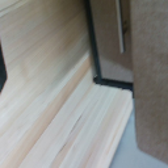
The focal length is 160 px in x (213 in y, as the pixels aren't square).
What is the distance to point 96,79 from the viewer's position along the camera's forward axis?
1.869ft

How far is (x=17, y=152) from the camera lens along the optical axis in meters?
0.36

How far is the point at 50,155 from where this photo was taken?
431mm

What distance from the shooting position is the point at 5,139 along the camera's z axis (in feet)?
1.09

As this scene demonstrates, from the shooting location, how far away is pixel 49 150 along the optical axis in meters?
0.43

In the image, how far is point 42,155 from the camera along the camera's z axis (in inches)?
16.16

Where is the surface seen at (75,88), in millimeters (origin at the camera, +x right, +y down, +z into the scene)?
(-27, 12, 496)

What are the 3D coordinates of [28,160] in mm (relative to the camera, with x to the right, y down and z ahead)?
(-129, 134, 378)

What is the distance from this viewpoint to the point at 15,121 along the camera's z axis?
0.35m

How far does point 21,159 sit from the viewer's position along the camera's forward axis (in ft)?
1.20

